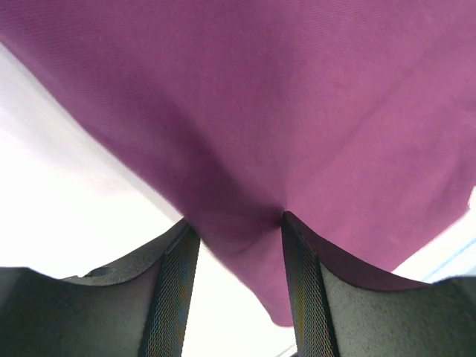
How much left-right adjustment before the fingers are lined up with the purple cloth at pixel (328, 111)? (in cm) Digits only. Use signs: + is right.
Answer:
+4.1
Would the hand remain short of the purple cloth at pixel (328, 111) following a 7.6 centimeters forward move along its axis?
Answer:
no
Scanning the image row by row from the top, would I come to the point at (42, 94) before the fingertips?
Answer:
yes
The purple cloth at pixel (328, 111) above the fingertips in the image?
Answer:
yes
